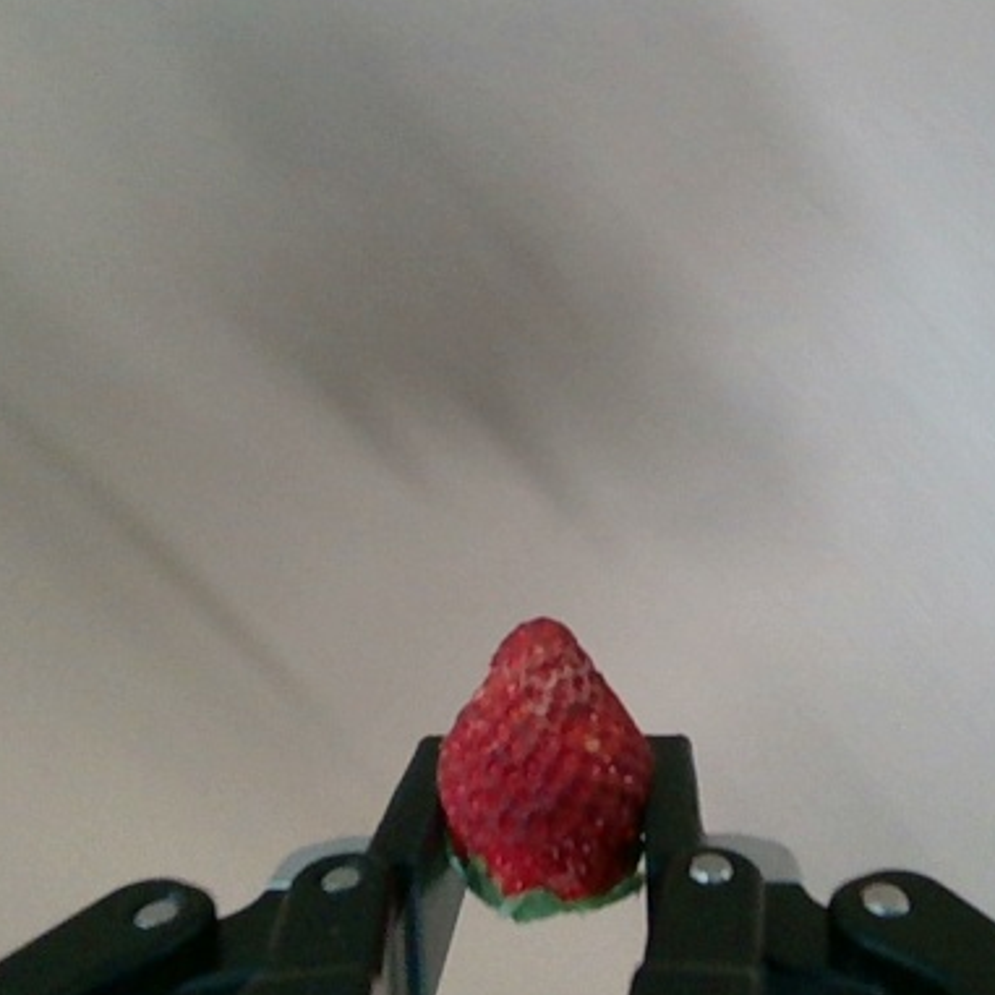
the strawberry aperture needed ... 3.0 cm.
